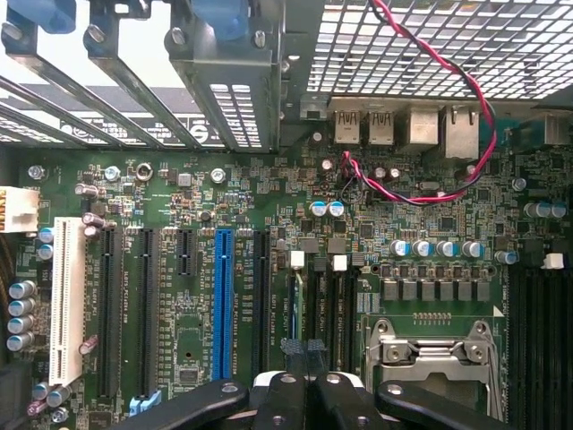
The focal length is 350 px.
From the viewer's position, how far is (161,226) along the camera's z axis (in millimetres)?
195

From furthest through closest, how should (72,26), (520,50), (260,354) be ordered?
(260,354) > (520,50) > (72,26)

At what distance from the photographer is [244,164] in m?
0.197

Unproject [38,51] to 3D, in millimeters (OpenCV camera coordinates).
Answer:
(-63, -43, 90)

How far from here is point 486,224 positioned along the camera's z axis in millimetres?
200

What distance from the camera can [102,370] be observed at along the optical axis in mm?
184

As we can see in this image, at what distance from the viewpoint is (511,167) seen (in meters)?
0.201

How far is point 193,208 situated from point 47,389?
0.122m

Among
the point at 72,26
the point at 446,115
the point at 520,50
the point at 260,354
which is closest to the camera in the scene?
the point at 72,26

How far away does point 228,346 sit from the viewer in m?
0.187

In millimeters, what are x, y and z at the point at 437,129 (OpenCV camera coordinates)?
(74, -44, 171)

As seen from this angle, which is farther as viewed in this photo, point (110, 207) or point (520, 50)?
point (110, 207)

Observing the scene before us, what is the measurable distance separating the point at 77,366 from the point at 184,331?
58 mm

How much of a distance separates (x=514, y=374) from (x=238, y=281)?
0.163 m

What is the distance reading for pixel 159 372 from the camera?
0.631 feet

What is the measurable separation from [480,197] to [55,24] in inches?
8.11

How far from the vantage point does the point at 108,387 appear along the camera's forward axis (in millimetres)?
182

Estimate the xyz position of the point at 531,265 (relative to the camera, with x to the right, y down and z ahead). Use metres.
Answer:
(0.129, 0.024, 0.183)

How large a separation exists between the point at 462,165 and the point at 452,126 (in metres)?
0.029

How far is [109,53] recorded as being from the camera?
0.089 meters

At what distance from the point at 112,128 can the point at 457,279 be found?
19.5cm

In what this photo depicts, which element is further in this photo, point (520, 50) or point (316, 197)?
point (316, 197)
